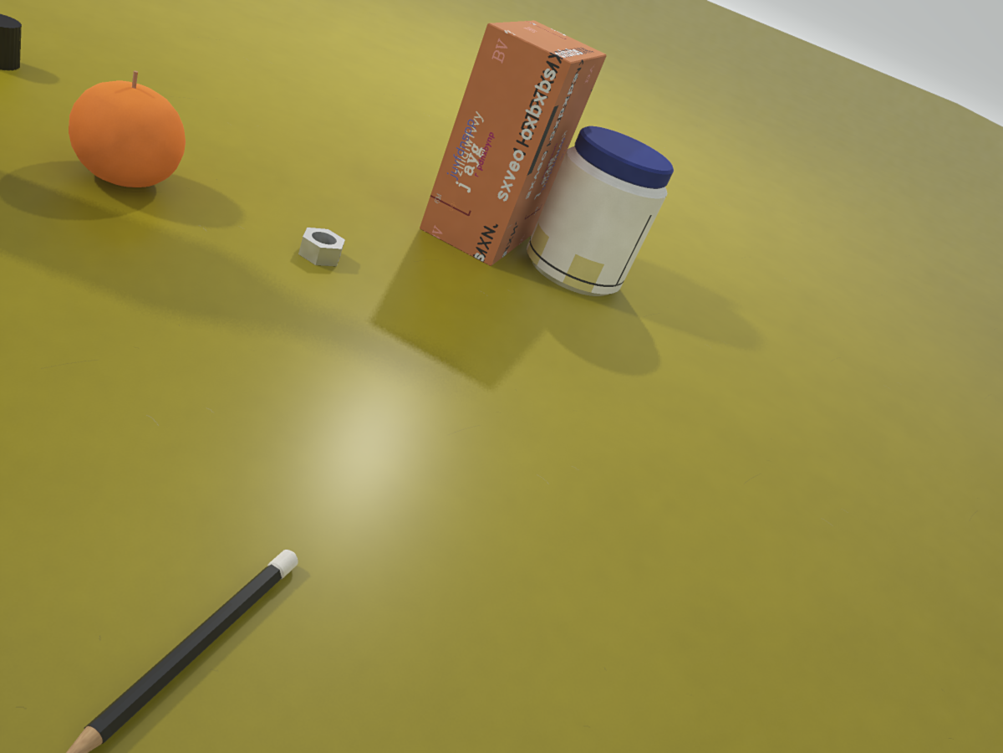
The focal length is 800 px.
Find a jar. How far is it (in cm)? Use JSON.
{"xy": [598, 212], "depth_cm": 59.5}
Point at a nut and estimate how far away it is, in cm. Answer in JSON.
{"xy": [321, 247], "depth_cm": 51.6}
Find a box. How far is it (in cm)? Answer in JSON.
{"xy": [510, 137], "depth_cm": 57.2}
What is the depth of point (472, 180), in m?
0.595
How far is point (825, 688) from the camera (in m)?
0.372
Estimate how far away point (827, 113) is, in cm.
224.7
